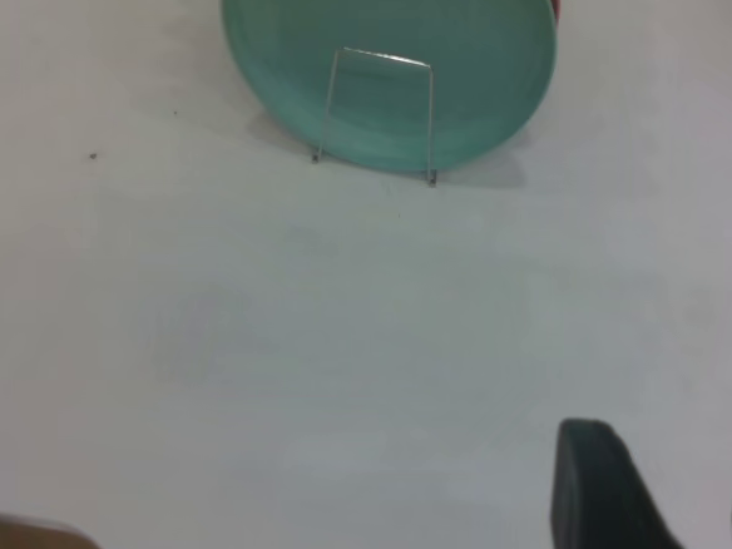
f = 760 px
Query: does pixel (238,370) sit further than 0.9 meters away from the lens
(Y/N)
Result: N
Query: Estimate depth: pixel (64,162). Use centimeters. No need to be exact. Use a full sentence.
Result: From where the picture was taken, pixel (64,162) is about 53 centimeters away.
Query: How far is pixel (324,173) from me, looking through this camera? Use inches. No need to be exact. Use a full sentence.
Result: Pixel (324,173) lies at roughly 21 inches from the camera.
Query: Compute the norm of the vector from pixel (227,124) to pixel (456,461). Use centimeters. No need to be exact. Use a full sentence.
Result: distance from pixel (227,124) to pixel (456,461) is roughly 29 centimeters
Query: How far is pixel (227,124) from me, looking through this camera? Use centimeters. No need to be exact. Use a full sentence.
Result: From where the picture was taken, pixel (227,124) is about 56 centimeters away.
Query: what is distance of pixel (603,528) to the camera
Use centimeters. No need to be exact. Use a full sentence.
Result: Pixel (603,528) is at a depth of 9 centimeters.
